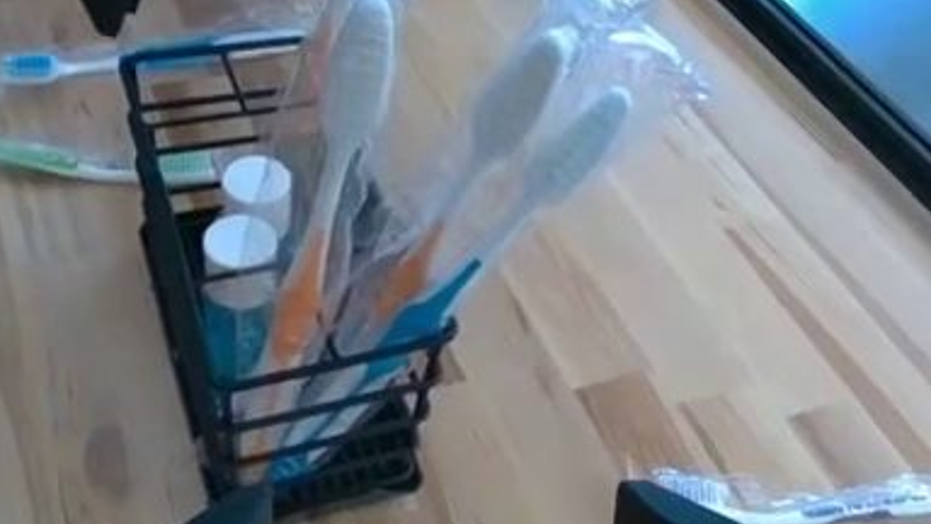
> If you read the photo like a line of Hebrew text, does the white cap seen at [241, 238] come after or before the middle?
After.
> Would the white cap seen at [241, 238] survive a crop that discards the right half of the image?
Yes.
